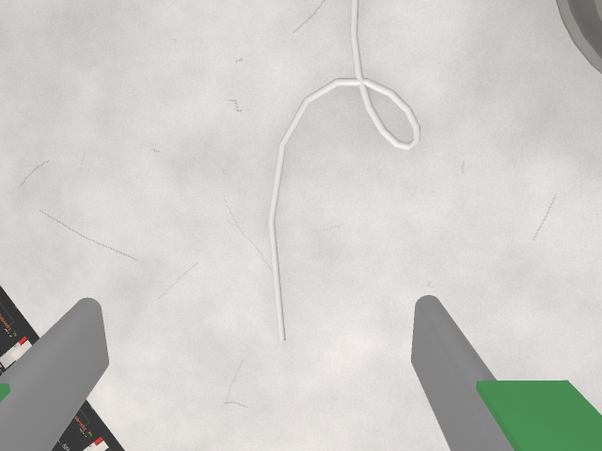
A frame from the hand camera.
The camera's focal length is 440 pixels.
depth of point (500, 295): 0.20 m
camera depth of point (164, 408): 0.22 m
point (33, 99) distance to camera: 0.22 m
